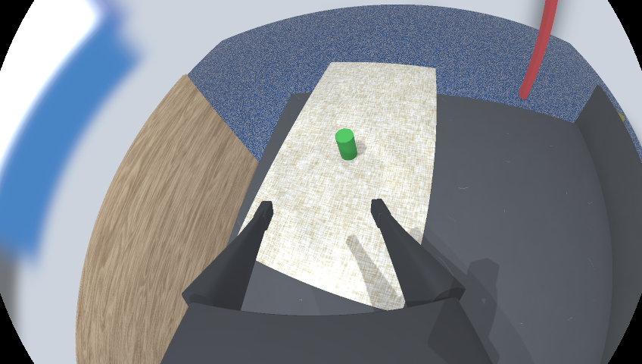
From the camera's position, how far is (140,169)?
41.9cm

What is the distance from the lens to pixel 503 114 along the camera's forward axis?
1.023ft

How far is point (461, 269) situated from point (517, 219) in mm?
131

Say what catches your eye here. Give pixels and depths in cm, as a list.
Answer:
- cylinder [346, 144]: 31.8 cm

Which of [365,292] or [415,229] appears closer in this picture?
[365,292]

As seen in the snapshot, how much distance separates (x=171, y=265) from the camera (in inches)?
20.30

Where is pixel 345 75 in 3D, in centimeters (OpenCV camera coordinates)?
(6.1, -26.6, 48.0)

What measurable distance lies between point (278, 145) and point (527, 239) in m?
0.487

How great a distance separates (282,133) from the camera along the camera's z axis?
0.436m

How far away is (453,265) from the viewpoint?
0.760ft

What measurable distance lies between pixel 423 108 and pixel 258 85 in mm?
2467

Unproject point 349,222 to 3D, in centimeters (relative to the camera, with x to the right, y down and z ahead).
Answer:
(4.1, 5.9, 30.2)

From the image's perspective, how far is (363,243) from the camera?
28.2 centimetres

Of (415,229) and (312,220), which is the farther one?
(312,220)

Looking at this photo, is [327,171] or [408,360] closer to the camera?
[408,360]

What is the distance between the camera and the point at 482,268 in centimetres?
21.4

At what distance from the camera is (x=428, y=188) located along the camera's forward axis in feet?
0.956

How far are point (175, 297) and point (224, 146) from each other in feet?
1.863
